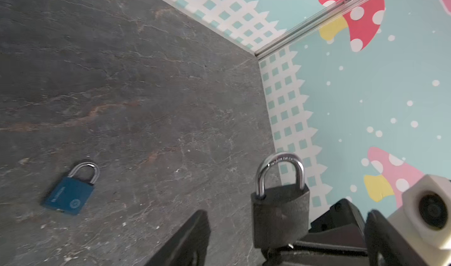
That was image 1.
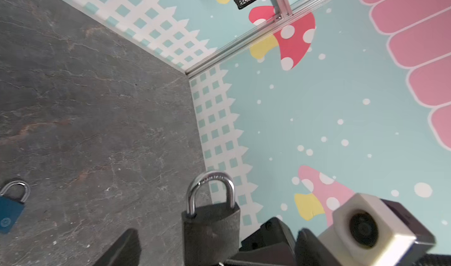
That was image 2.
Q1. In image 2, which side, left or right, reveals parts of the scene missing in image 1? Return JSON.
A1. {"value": "right"}

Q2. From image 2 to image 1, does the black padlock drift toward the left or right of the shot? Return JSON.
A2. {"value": "right"}

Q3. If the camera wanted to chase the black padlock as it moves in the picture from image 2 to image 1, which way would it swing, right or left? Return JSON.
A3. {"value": "right"}

